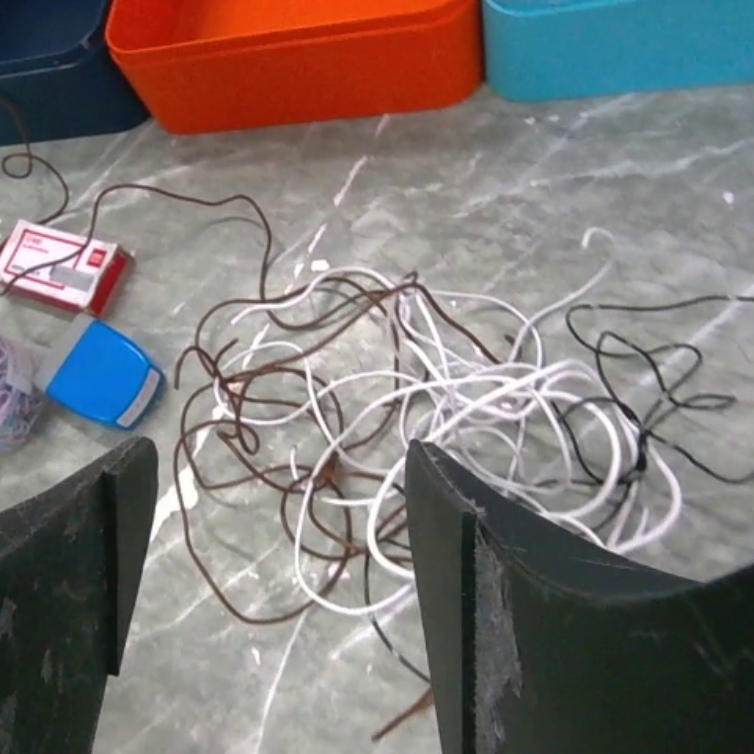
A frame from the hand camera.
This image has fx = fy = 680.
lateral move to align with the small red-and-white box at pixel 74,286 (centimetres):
left by 11.2
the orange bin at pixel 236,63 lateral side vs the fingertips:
left
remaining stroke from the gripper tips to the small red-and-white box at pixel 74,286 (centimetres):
17.4
